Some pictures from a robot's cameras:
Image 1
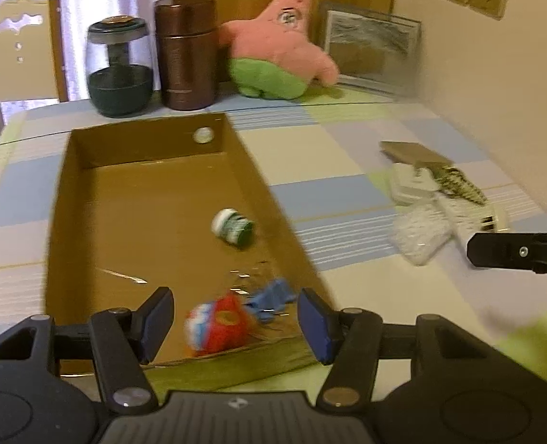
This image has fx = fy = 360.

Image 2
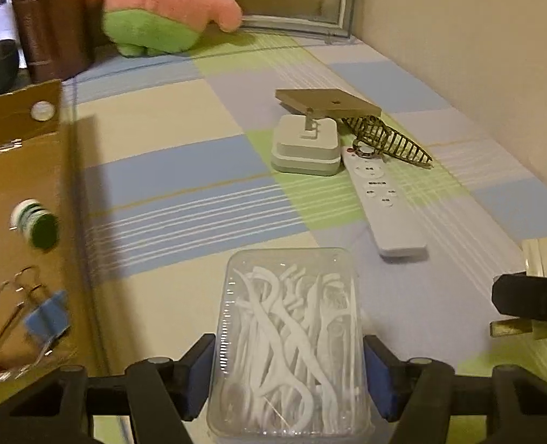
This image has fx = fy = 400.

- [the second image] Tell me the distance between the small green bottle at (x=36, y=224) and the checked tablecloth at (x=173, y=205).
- 11.6 cm.
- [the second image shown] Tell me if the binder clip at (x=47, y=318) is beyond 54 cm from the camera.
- No.
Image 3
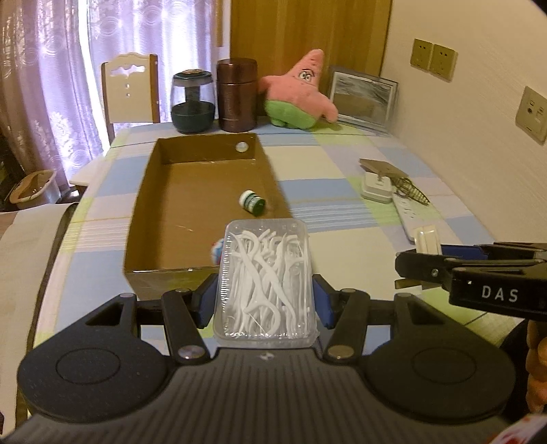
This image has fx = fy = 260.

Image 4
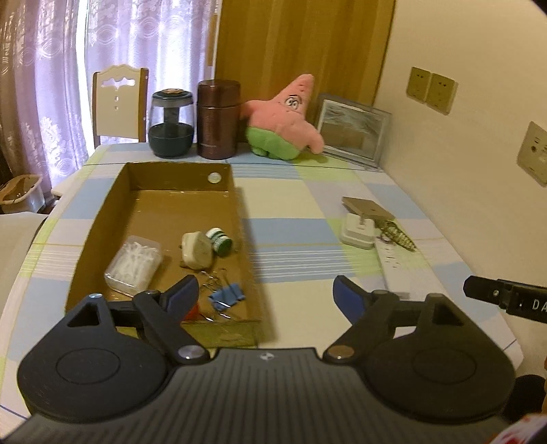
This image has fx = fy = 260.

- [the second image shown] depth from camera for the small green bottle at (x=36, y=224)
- 27.4 cm.
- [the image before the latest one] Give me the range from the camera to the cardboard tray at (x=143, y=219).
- 35.0 cm.
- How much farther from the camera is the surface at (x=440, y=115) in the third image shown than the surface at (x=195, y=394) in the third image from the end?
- 40.5 cm.
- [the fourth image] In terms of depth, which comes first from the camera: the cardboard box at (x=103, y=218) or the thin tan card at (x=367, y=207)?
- The cardboard box.
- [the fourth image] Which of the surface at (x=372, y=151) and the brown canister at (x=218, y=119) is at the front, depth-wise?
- The brown canister at (x=218, y=119).
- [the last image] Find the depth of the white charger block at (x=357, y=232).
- 41.9 cm.
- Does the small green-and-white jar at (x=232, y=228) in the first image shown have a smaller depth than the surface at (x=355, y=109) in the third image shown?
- Yes.
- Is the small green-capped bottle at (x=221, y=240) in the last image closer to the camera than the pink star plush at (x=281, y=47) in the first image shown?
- Yes.
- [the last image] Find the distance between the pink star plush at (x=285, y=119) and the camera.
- 58.6 cm.
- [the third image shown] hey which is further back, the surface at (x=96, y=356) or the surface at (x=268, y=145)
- The surface at (x=268, y=145).
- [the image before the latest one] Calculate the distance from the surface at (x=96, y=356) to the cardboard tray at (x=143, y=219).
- 33.3 cm.
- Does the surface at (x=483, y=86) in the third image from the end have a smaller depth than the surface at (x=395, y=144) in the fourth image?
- Yes.
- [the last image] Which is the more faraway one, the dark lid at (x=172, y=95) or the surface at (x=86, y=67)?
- The surface at (x=86, y=67).
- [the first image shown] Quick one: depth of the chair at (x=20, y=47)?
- 88.8 cm.
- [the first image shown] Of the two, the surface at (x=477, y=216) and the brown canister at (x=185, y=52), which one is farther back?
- The brown canister at (x=185, y=52).
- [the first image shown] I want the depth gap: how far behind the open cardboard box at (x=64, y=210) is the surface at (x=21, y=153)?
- 13.1 cm.
